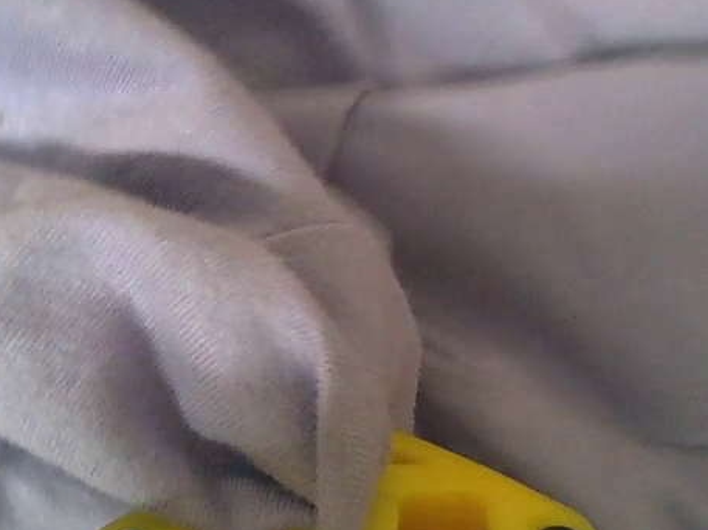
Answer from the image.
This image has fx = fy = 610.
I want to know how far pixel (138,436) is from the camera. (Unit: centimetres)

The camera is 6.7 centimetres from pixel (138,436).

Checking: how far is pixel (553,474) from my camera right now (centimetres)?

Roughly 12.4 centimetres from the viewpoint.

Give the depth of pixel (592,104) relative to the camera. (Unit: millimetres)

Around 133 millimetres.

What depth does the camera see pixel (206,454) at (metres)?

Roughly 0.070 metres from the viewpoint.

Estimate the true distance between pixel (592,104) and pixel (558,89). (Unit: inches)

Just about 0.3 inches.

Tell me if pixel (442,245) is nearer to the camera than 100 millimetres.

no

